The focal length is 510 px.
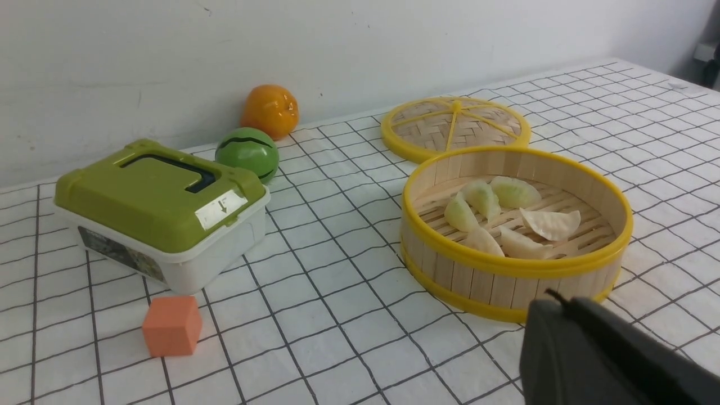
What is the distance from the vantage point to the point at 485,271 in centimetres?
43.7

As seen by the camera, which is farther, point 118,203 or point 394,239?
point 394,239

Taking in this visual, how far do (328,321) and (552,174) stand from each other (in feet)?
0.980

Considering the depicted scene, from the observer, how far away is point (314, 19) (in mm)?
739

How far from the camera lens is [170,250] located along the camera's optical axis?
0.437 metres

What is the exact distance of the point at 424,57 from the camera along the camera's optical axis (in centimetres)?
86.8

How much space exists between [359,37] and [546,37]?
0.415 meters

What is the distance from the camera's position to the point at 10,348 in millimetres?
429

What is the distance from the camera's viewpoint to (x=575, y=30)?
3.331 feet

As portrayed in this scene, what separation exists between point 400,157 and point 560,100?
0.398 m

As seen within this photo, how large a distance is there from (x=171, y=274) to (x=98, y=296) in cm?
8.3

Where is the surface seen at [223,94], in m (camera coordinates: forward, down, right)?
(0.730, -0.165, -0.202)

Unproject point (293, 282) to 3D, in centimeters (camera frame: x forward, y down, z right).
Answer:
(50.5, 7.3, -7.0)

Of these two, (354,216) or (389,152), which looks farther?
(389,152)

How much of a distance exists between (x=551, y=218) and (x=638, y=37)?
843 millimetres

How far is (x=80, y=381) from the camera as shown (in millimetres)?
404

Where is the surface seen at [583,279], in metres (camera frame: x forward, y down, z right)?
(0.443, 0.061, 0.191)

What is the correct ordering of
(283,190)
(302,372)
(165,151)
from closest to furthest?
1. (302,372)
2. (165,151)
3. (283,190)

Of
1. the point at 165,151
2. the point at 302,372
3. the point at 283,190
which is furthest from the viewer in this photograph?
the point at 283,190

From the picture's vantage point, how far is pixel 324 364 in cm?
42.3

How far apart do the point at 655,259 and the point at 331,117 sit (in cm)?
50.9

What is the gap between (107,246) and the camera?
49.0 cm
